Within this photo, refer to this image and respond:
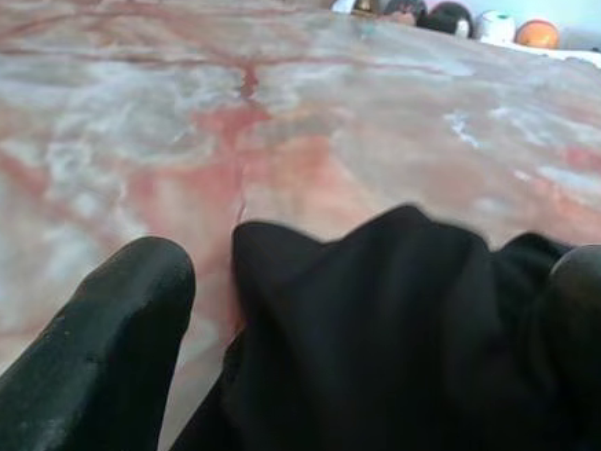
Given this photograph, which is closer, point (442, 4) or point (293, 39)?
point (293, 39)

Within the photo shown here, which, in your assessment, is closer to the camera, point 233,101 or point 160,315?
point 160,315

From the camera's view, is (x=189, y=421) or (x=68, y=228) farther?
(x=68, y=228)

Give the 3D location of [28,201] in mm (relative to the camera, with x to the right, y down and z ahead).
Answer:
(-113, -10, 234)

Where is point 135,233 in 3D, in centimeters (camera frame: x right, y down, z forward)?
(-6.5, 0.3, 22.2)

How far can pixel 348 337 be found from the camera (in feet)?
0.363

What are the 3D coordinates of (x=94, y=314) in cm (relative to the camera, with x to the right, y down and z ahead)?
(-2.5, 1.1, 6.9)

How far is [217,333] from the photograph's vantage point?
0.179 m

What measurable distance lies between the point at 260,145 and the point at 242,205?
0.067 m

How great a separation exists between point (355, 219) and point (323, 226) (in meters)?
0.017

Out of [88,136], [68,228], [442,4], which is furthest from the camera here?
[442,4]

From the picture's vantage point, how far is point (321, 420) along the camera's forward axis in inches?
3.94

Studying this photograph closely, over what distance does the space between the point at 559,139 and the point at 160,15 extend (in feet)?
1.227

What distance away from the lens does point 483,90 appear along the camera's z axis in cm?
47.1

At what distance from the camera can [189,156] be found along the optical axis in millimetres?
285

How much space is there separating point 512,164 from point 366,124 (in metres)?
0.095

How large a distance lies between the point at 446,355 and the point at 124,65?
359 millimetres

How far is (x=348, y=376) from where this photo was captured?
4.09 inches

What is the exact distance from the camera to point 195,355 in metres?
0.168

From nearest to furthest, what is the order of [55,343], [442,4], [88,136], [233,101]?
[55,343], [88,136], [233,101], [442,4]

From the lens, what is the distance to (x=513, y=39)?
1.235 metres

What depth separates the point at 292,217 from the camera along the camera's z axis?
0.808 feet

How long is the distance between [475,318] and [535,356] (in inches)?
0.61
